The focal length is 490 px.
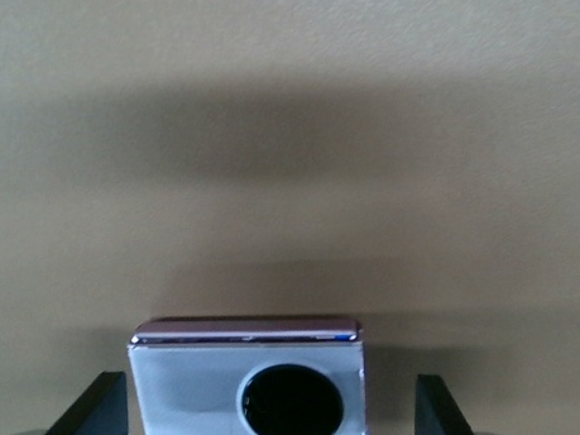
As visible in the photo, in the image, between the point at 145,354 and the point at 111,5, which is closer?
the point at 111,5

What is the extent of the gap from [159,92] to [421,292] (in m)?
0.099

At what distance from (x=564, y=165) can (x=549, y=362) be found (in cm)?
6.5

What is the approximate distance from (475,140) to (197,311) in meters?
0.103

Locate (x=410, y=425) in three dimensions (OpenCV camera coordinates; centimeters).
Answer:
(4.2, 7.2, 17.0)

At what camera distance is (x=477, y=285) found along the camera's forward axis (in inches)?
5.88

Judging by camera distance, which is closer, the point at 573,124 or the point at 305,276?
the point at 573,124

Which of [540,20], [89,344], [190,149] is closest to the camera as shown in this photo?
[540,20]

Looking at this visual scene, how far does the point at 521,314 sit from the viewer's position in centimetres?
15.1

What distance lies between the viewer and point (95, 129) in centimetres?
14.8

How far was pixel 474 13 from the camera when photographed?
125 mm

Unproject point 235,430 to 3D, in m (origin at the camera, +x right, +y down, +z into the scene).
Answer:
(-0.018, 0.069, 0.161)

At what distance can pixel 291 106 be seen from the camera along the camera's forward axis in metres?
0.139

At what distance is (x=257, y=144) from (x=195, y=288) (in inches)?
2.08

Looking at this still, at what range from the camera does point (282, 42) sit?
0.437 feet

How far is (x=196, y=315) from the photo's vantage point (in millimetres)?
165

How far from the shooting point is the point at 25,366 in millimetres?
180
